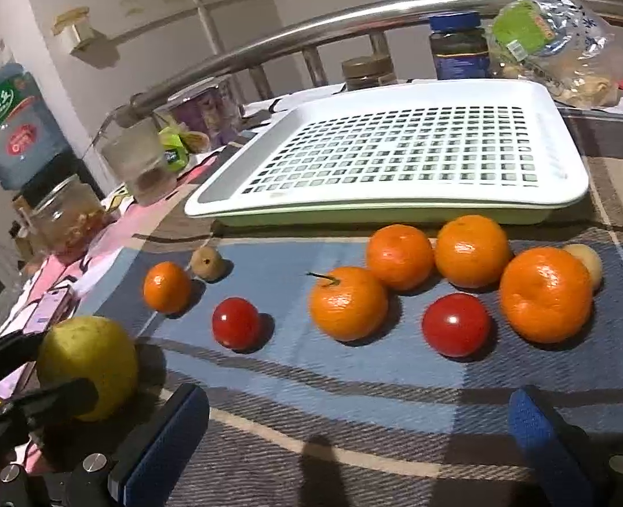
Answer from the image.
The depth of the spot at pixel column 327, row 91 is 608 mm.
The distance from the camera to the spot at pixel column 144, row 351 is 232 mm.
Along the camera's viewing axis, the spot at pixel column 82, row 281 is 369 mm out.
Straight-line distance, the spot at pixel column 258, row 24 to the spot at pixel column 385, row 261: 1707 mm.
